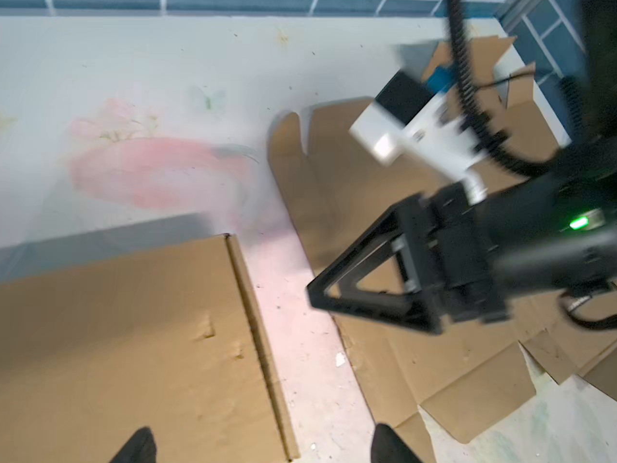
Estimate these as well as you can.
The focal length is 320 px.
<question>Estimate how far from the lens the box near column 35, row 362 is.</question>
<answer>The box near column 35, row 362 sits about 6.7 inches away.</answer>
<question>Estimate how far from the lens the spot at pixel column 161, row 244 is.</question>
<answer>The spot at pixel column 161, row 244 sits about 10.9 inches away.</answer>
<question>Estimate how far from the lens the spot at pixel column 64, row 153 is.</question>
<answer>The spot at pixel column 64, row 153 sits about 10.7 inches away.</answer>
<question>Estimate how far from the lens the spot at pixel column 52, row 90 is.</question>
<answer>The spot at pixel column 52, row 90 sits about 11.3 inches away.</answer>
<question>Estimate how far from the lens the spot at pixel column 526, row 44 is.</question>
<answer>The spot at pixel column 526, row 44 sits about 28.3 inches away.</answer>
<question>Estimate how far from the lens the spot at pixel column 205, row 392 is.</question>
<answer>The spot at pixel column 205, row 392 sits about 8.1 inches away.</answer>
